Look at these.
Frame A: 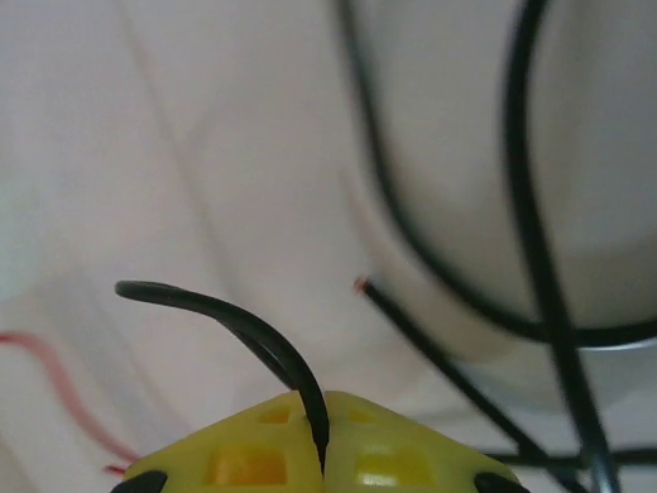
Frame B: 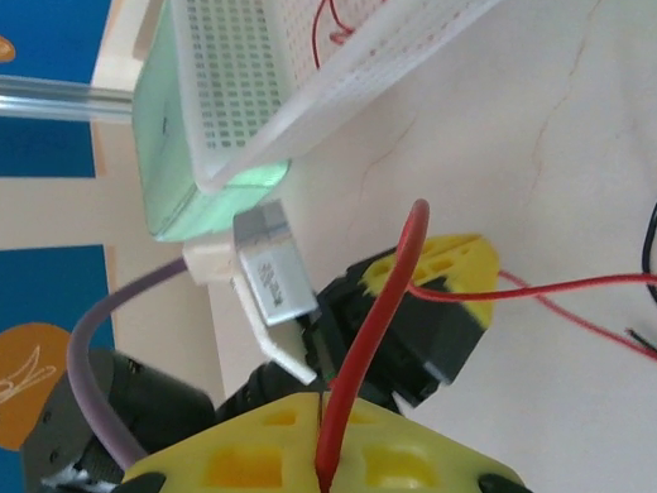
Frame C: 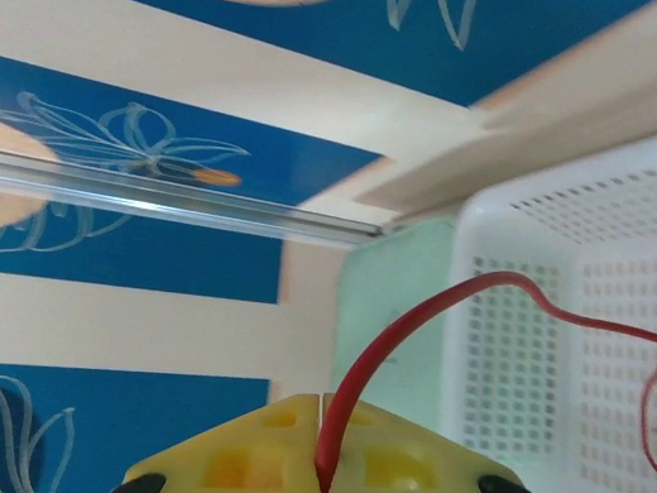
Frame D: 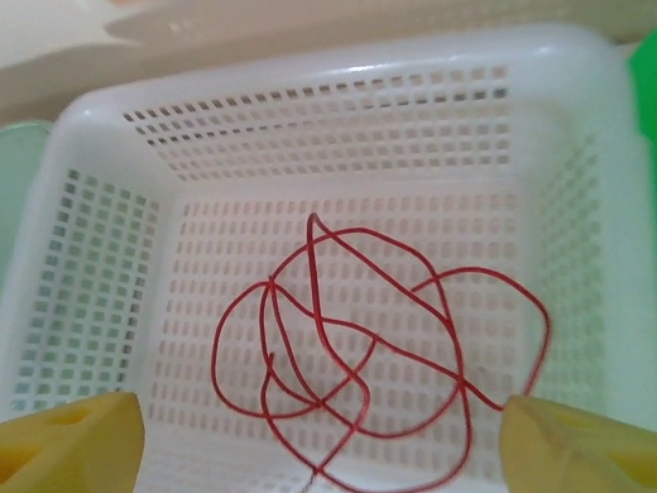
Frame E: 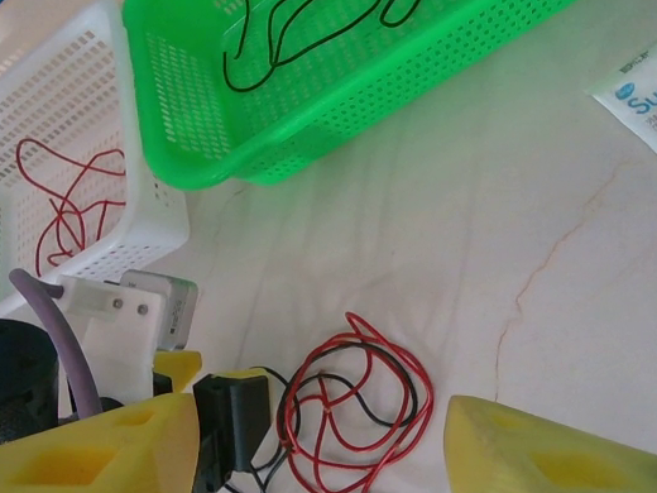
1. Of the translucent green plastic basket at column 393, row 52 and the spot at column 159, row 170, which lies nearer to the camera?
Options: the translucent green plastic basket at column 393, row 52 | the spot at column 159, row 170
the translucent green plastic basket at column 393, row 52
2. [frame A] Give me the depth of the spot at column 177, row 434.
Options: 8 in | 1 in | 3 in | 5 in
8 in
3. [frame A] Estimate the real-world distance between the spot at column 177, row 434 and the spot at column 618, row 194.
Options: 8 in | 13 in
8 in
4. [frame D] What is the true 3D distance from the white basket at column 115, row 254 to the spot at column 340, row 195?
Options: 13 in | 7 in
7 in
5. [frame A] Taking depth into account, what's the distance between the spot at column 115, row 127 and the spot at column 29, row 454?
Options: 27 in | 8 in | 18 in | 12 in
18 in
